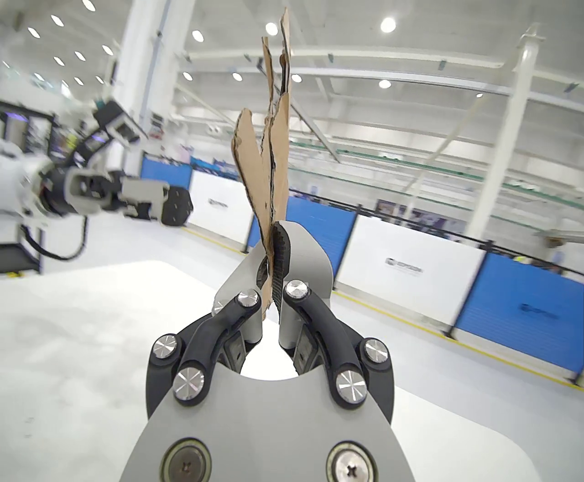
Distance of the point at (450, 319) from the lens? 2.28 meters or so.
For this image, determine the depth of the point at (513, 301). 2.05 meters.
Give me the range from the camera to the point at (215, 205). The point at (215, 205) sits about 3.09 meters away.
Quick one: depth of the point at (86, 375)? The point at (86, 375) sits about 0.30 meters away.
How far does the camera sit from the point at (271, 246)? Estimated at 0.12 meters.
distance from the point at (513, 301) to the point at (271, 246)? That's roughly 3.13 meters.
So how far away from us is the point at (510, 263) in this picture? Roughly 2.06 meters.
